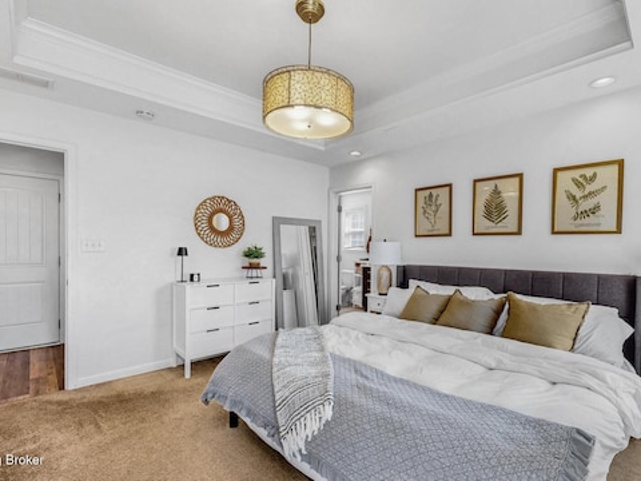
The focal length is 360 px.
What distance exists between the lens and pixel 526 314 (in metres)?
2.47

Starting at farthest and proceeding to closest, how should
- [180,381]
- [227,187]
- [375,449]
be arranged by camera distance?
[227,187], [180,381], [375,449]

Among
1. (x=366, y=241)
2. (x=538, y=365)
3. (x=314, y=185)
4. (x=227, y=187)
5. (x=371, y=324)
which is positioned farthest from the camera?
(x=366, y=241)

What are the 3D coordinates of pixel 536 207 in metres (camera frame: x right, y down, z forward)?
(1.94, -0.29, 3.14)

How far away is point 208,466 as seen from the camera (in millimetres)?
2150

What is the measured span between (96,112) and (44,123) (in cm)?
41

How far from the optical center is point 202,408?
2.90 m

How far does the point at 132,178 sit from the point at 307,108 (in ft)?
7.72

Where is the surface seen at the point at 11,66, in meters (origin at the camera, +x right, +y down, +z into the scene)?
(-2.11, -1.20, 2.67)

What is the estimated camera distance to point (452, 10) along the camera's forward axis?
2.29 m

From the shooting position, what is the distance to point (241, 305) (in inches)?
160

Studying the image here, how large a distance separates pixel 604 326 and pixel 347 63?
270 cm

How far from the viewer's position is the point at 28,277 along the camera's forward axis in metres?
4.51

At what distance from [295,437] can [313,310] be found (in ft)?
11.2

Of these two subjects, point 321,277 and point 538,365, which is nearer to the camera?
point 538,365

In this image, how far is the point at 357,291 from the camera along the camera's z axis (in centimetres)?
613

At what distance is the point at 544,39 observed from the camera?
2.51 m

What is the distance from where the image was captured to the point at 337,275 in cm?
530

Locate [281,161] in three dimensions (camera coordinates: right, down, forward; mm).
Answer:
(-493, -1035, 4804)

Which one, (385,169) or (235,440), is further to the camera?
(385,169)

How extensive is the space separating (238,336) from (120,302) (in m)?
1.18

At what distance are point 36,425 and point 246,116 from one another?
302 cm

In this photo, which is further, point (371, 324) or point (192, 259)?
point (192, 259)
